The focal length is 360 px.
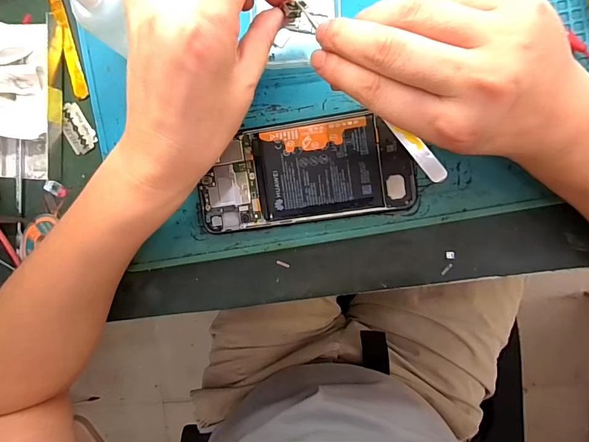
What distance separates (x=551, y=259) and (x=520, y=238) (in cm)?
2.6

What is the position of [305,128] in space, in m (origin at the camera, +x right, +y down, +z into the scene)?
(0.007, -0.068, 0.265)

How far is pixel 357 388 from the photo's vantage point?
0.396 meters

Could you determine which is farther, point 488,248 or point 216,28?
point 488,248

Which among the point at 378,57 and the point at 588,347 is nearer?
the point at 378,57

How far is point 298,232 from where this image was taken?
0.913ft

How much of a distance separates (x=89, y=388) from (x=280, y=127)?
3.948 ft

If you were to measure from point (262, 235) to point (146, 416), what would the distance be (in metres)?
1.089

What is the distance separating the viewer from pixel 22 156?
0.286 metres

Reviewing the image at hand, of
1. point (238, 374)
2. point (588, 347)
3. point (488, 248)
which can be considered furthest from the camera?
point (588, 347)

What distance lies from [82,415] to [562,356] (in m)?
1.372

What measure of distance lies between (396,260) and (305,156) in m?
0.103

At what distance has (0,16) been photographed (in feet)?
0.909

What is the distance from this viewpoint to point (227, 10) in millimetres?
166

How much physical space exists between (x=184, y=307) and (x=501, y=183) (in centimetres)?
25.5

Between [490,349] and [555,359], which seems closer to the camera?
[490,349]

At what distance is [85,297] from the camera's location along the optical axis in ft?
0.767

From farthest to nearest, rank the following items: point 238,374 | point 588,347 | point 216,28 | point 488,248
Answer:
point 588,347
point 238,374
point 488,248
point 216,28

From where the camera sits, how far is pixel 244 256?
11.14 inches

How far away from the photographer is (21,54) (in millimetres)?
277

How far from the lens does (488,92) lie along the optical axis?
0.546 ft

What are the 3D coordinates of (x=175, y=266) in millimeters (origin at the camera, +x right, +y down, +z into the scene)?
(-96, 37, 286)

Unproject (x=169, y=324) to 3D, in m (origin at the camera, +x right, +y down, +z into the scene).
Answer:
(-0.387, 0.319, 1.091)
